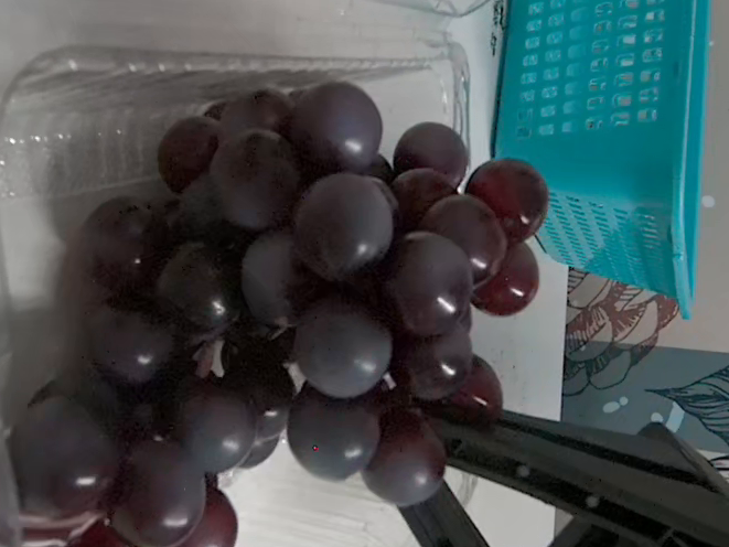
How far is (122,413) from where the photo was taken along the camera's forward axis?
0.146 meters

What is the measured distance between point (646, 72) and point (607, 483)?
0.283 m

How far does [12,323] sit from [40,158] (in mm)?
31

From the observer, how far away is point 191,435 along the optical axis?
0.143 meters

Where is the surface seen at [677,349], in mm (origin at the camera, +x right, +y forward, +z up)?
(286, 703, -65)

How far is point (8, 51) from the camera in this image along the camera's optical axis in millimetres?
138

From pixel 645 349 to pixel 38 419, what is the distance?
0.670 m

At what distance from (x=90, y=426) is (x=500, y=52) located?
380 millimetres

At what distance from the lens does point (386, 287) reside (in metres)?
0.148

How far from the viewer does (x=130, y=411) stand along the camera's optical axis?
148mm

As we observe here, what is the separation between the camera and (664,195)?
0.381 meters

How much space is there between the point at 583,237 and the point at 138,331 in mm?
404

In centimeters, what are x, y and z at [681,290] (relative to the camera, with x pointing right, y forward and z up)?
(19.2, 46.7, -1.0)

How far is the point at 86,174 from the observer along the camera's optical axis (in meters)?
0.158

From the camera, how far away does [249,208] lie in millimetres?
148

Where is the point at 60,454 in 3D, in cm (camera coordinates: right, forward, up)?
(-5.4, 12.7, -3.0)

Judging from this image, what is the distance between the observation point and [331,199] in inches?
5.48
